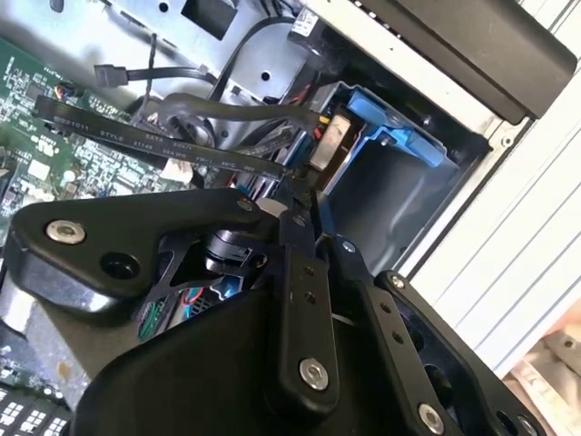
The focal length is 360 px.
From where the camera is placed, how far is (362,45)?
129 mm

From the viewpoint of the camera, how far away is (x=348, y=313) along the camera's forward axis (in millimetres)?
96

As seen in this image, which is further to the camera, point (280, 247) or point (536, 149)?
point (536, 149)

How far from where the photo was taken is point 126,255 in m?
0.072

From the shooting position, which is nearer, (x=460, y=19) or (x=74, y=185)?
(x=460, y=19)

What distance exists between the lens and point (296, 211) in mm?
129

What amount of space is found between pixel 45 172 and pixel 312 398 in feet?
0.973

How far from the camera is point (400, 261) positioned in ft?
0.552

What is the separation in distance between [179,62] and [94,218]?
225 millimetres

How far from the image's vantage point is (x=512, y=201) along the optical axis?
1.106 ft

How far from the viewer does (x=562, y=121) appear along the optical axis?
0.315 m

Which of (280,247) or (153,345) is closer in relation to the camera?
(153,345)

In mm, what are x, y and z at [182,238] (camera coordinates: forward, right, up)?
(92, -27, -5)

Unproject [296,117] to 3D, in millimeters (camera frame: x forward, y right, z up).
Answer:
(149, 3, 41)

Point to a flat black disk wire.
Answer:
(182, 146)

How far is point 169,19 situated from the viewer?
0.601 ft

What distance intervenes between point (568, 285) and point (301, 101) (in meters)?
0.358

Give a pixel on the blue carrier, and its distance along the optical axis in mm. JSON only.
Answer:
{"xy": [398, 135], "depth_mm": 170}

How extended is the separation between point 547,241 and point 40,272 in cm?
41.7
